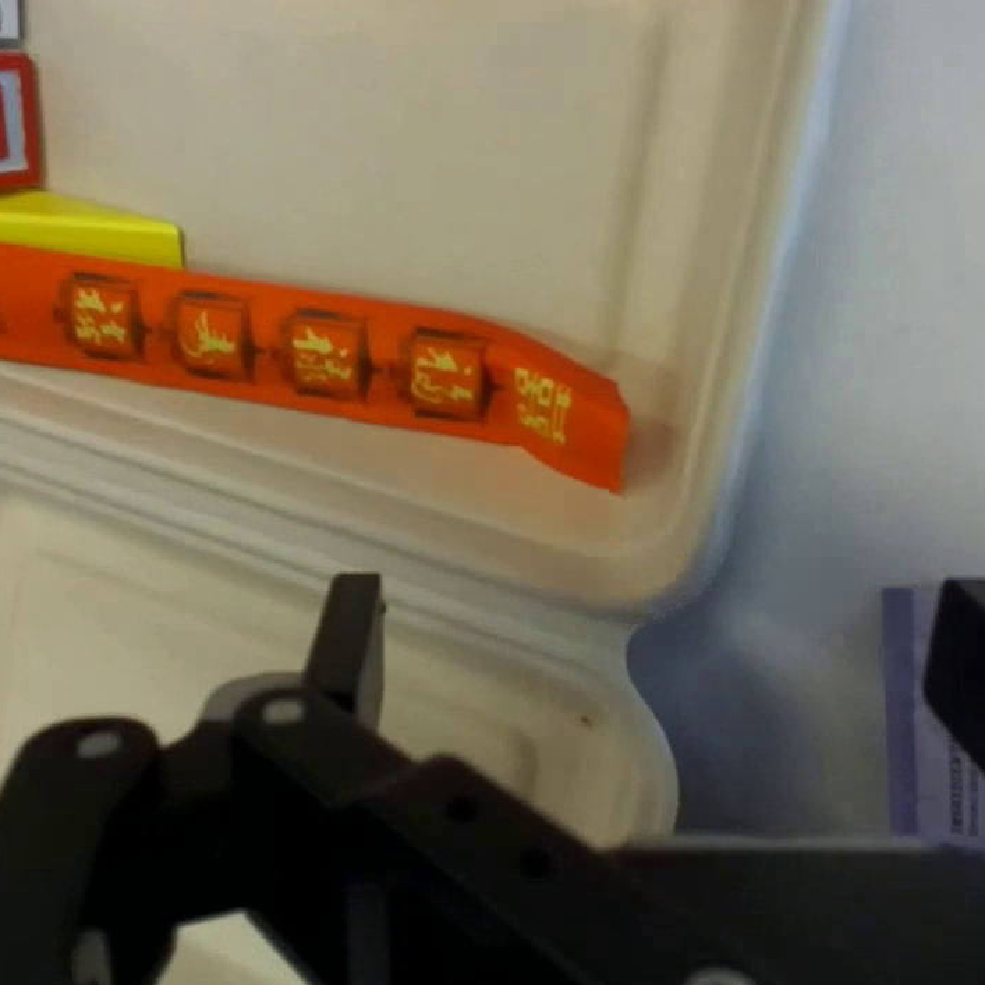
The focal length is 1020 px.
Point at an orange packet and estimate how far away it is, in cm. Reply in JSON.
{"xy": [350, 357], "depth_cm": 22.9}
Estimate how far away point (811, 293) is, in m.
0.20
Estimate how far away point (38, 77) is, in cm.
25.0
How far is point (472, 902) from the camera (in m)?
0.08
